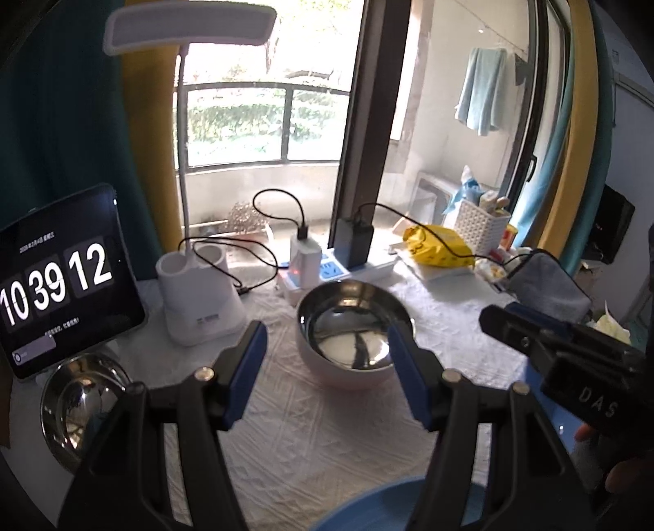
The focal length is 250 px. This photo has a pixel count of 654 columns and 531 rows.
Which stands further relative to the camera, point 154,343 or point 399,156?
point 399,156

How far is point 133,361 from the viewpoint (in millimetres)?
207

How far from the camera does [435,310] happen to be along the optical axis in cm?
35.1

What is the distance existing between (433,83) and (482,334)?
2316mm

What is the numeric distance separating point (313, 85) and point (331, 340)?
75.78 inches

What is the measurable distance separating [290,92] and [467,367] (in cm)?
191.0

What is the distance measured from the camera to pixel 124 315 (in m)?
0.221

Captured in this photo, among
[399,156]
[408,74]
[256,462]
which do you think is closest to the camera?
[256,462]

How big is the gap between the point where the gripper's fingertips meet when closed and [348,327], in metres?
0.135

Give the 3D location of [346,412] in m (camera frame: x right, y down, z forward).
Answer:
(0.021, 0.147, 0.216)

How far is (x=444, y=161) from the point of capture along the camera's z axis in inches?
87.42

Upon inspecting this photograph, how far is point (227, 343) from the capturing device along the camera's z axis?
0.862ft

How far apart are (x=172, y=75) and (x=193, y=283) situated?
239 millimetres

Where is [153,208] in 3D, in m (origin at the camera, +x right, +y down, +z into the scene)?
(-0.210, -0.068, 0.250)

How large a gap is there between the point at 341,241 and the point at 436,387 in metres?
0.299

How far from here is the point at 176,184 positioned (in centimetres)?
26.6

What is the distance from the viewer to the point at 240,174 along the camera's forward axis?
5.557 feet

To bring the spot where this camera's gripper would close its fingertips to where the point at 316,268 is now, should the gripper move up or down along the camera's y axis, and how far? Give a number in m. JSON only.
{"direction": "up", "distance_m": 0.028}

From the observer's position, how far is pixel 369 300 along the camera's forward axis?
0.889 ft

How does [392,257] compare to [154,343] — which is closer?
[154,343]

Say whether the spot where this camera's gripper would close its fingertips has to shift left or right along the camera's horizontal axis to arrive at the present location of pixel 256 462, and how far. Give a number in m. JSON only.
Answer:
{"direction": "left", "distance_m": 0.060}

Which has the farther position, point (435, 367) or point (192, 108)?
point (192, 108)

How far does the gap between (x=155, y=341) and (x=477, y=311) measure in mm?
470

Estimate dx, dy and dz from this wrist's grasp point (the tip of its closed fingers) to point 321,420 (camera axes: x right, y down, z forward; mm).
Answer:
(-4, 115, 77)

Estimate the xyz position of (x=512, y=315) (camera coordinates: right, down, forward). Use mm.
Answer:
(106, 29, 110)

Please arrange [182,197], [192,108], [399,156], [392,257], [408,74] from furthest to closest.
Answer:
1. [399,156]
2. [408,74]
3. [192,108]
4. [392,257]
5. [182,197]

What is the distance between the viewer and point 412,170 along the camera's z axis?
220.5cm
